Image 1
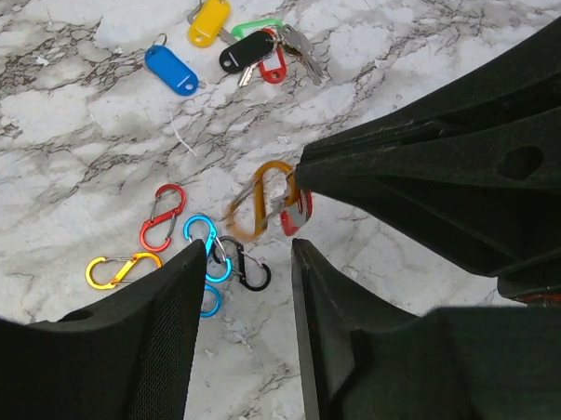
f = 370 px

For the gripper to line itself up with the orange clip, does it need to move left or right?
left
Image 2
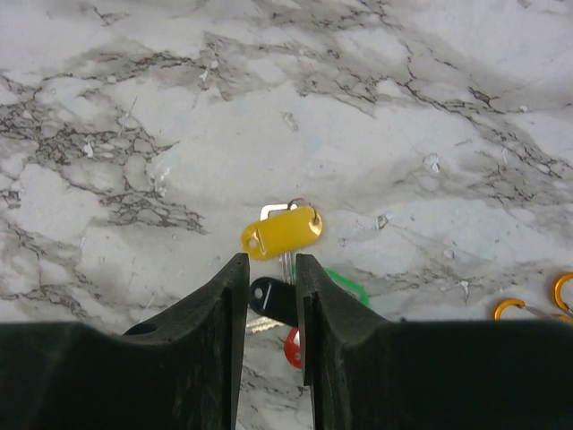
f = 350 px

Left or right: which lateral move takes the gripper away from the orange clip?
left
